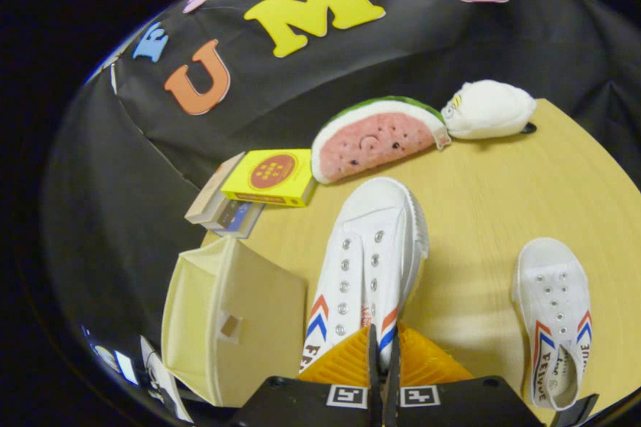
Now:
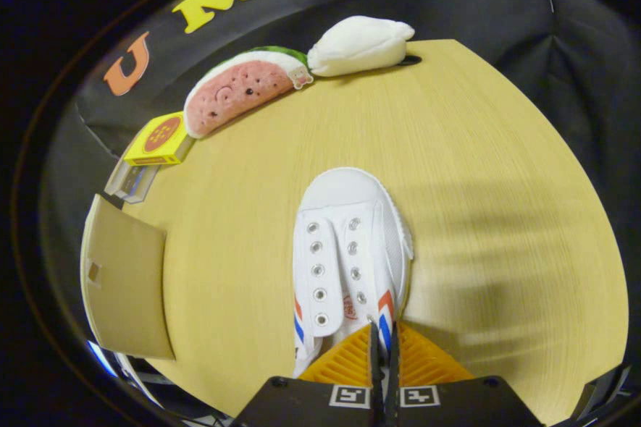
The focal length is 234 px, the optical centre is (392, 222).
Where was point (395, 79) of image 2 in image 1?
[526, 149]
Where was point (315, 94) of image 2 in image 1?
[456, 156]
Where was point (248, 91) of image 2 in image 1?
[394, 145]
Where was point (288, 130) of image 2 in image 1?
[456, 192]
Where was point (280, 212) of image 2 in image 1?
[485, 266]
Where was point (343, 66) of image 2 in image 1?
[484, 132]
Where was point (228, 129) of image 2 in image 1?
[367, 179]
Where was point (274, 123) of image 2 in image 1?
[433, 182]
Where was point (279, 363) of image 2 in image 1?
hidden
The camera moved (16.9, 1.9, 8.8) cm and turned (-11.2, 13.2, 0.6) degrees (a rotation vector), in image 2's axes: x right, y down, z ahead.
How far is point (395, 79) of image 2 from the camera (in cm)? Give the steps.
Same point in image 1: (526, 149)
Lens distortion: too large to triangulate
Depth: about 30.9 cm
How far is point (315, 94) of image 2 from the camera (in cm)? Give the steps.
Same point in image 1: (456, 156)
Lens distortion: too large to triangulate
Depth: about 32.9 cm
